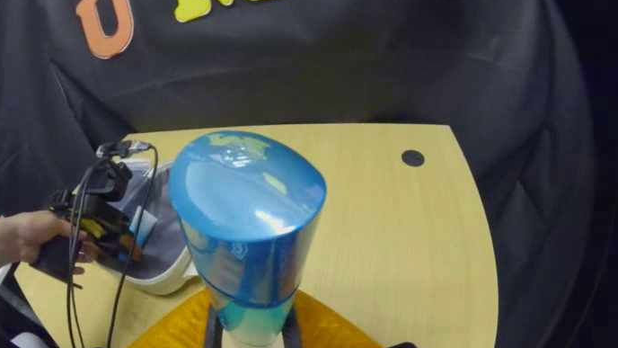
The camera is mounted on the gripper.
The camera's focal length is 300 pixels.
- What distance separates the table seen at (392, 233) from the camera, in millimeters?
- approximately 490 millimeters
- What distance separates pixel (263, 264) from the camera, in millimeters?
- approximately 64 millimeters
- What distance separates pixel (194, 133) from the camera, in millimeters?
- approximately 876 millimeters
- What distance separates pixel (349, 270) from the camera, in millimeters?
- approximately 440 millimeters
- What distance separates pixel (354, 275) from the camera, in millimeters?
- approximately 432 millimeters
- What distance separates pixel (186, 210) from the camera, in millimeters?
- approximately 60 millimeters
